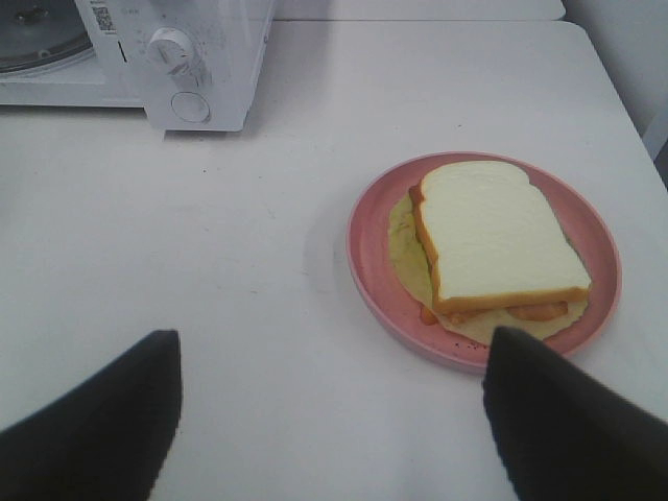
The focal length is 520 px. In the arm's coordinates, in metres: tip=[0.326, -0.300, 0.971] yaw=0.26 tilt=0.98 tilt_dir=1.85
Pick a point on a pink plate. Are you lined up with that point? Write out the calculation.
Pink plate: at (371, 255)
Going straight down, the gripper lands: below the picture
Gap right in the picture ≈ 0.032 m
Gap up in the picture ≈ 0.186 m
Picture right, in the arm's axes = (cos(yaw), sin(yaw)) = (cos(0.26), sin(0.26)) = (0.966, 0.257)
Picture up, in the arm's axes = (-sin(yaw), cos(yaw)) = (-0.257, 0.966)
Move = gap right × picture right + gap up × picture up = 0.032 × (0.966, 0.257) + 0.186 × (-0.257, 0.966) = (-0.017, 0.188) m
Target = tip + move = (0.326, -0.300) + (-0.017, 0.188) = (0.309, -0.112) m
Length of the move = √((-0.017)² + 0.188²) = 0.189 m
Lined up (within 0.02 m)? 0.189 ≥ 0.02, so no
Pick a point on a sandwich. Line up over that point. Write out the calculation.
Sandwich: at (496, 241)
Going straight down, the gripper lands: below the picture
Gap right in the picture ≈ 0.121 m
Gap up in the picture ≈ 0.171 m
Picture right, in the arm's axes = (cos(yaw), sin(yaw)) = (cos(0.26), sin(0.26)) = (0.966, 0.257)
Picture up, in the arm's axes = (-sin(yaw), cos(yaw)) = (-0.257, 0.966)
Move = gap right × picture right + gap up × picture up = 0.121 × (0.966, 0.257) + 0.171 × (-0.257, 0.966) = (0.073, 0.196) m
Target = tip + move = (0.326, -0.300) + (0.073, 0.196) = (0.399, -0.104) m
Length of the move = √(0.073² + 0.196²) = 0.209 m
Lined up before moving (within 0.02 m)? 0.209 ≥ 0.02, so no
